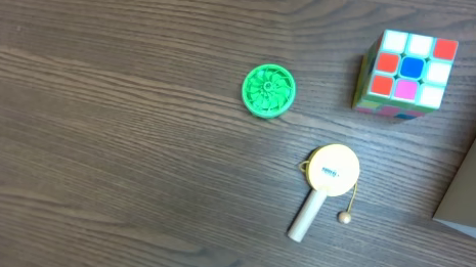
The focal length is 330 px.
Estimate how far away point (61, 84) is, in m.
0.39
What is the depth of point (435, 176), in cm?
31.2
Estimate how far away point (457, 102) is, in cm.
31.0
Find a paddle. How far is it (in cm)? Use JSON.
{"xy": [325, 187], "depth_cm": 31.6}
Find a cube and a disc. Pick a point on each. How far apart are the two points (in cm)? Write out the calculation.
Cube: pixel (408, 72), depth ≈ 26.7 cm
Disc: pixel (266, 90), depth ≈ 32.3 cm
Offset across the image ≈ 10.4 cm
Depth offset = 32.3 - 26.7 = 5.6 cm
Distance = √(offset across the image² + depth offset²) = √(10.4² + 5.6²) = 11.8 cm
